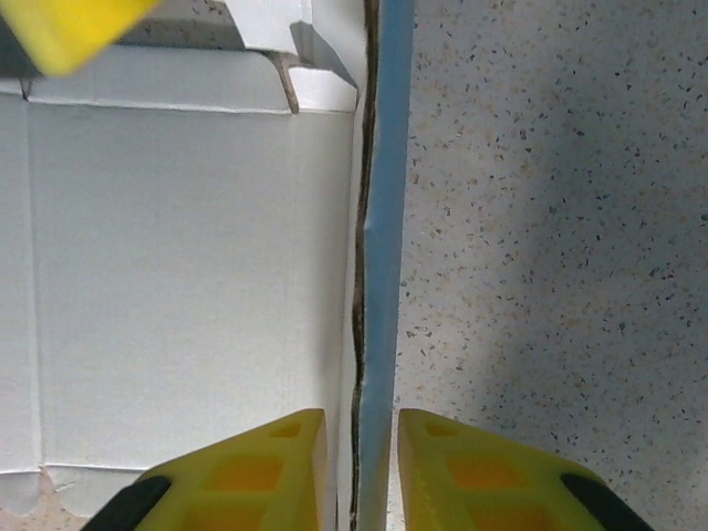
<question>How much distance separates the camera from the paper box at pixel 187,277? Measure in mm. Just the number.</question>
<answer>219</answer>
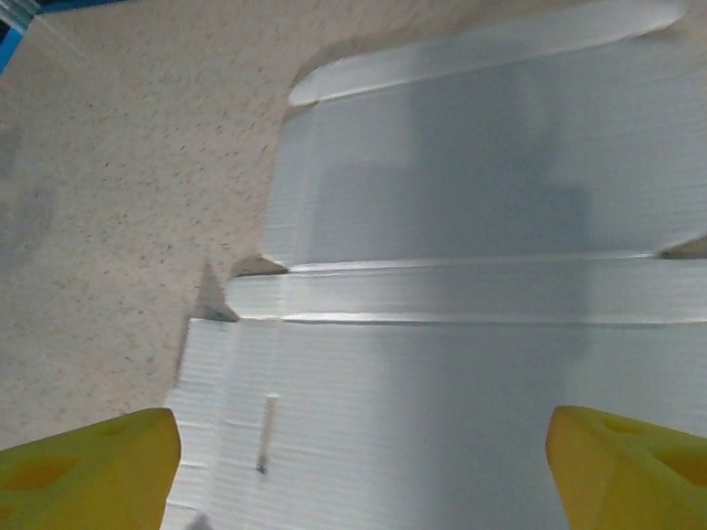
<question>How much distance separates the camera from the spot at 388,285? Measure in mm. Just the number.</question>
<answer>245</answer>
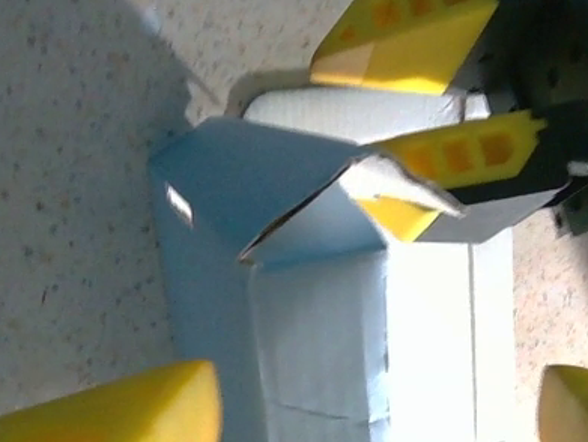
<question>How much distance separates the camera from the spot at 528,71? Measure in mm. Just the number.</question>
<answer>198</answer>
